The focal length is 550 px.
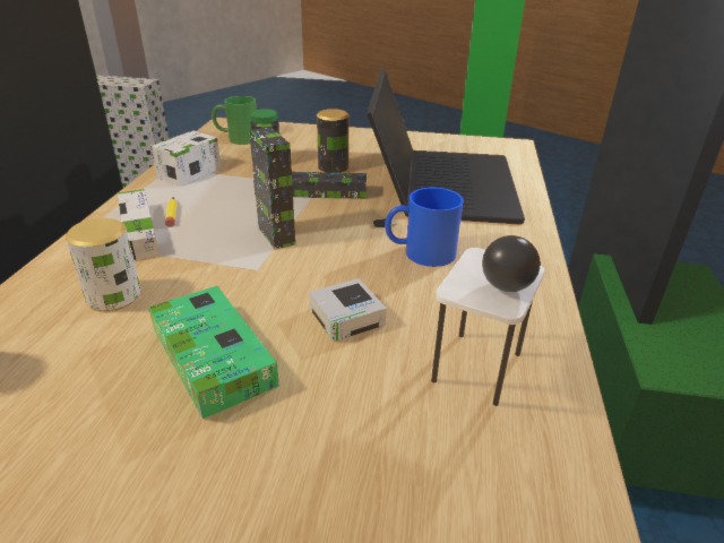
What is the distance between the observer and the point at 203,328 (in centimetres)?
67.4

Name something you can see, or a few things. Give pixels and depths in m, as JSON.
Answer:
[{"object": "box", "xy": [213, 350], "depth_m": 0.641}, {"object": "can", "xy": [104, 264], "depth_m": 0.721}, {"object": "mug", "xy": [430, 226], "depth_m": 0.834}]

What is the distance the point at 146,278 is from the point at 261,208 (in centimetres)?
21.4

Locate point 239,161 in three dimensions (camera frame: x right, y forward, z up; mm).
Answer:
(-273, 1224, 245)

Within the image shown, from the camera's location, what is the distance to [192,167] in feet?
3.667

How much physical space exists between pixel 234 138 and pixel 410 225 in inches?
24.79

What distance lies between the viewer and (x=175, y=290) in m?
0.807

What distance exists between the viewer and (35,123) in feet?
4.215

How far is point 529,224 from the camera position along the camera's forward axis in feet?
3.271

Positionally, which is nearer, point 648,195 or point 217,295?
point 217,295

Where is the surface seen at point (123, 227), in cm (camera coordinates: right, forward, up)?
(-31.9, 73.9, 5.8)

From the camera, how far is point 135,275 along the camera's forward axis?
77.1 centimetres

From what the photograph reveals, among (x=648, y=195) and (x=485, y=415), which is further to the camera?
(x=648, y=195)

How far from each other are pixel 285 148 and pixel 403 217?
27.9cm

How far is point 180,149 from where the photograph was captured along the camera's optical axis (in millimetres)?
1083

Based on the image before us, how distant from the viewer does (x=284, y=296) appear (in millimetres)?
797

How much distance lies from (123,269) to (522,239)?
518 millimetres

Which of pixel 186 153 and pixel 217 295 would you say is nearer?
pixel 217 295
